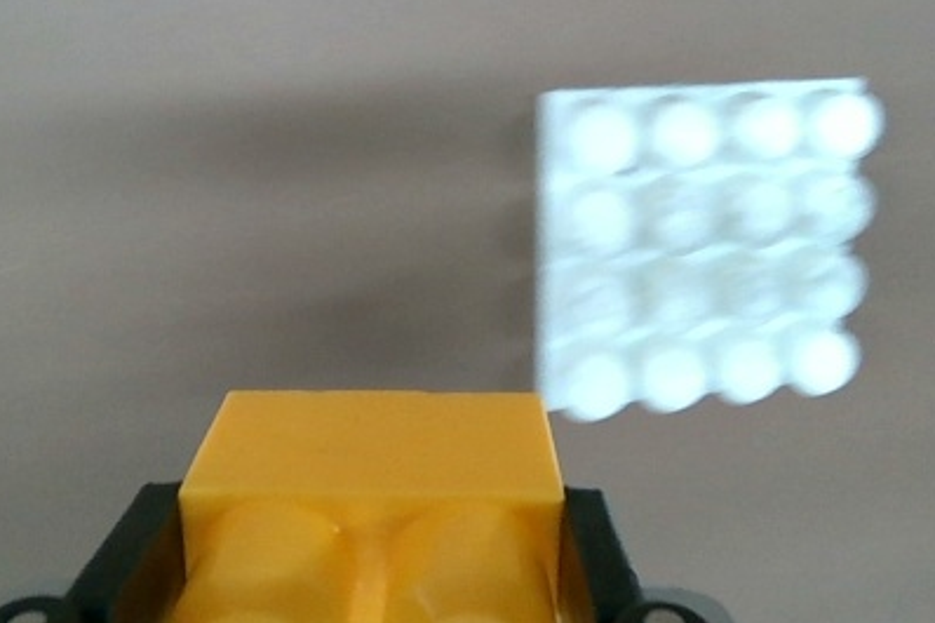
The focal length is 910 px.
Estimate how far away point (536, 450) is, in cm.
15.1
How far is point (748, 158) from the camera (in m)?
0.339
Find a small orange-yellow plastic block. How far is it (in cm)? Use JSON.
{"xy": [384, 525], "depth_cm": 13.8}
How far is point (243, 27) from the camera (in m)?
0.316
